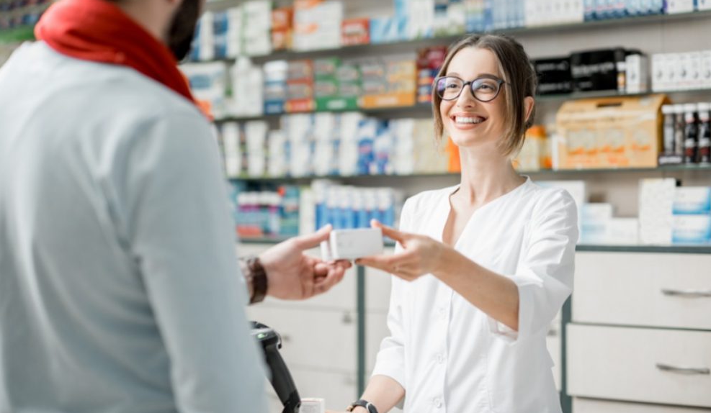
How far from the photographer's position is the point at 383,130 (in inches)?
161

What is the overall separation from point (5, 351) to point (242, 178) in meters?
3.73

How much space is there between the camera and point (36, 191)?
2.51 feet

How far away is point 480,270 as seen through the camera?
53.4 inches

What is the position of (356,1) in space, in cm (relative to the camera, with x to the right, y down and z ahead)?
(0, -124, 454)

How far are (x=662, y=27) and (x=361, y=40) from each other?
1571 millimetres

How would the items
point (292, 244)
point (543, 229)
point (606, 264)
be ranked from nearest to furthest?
point (292, 244)
point (543, 229)
point (606, 264)

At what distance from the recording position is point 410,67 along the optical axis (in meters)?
4.03

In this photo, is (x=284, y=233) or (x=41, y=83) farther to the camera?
(x=284, y=233)

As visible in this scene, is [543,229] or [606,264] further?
[606,264]

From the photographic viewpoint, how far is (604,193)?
386 centimetres

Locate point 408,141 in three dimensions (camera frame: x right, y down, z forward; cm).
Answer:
(29, -35, 403)

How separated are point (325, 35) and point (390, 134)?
72 cm

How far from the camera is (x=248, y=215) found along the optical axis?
441 centimetres

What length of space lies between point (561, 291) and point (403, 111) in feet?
9.69

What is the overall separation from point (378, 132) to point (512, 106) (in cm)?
238

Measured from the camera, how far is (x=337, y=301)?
393 centimetres

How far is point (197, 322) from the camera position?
0.74m

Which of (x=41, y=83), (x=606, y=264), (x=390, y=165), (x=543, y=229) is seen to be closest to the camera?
(x=41, y=83)

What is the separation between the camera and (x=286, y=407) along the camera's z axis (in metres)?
1.27

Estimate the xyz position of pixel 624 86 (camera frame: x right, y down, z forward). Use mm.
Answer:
(1284, -572, 3562)

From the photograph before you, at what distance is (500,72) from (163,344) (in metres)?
1.21

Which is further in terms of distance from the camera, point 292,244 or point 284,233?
point 284,233
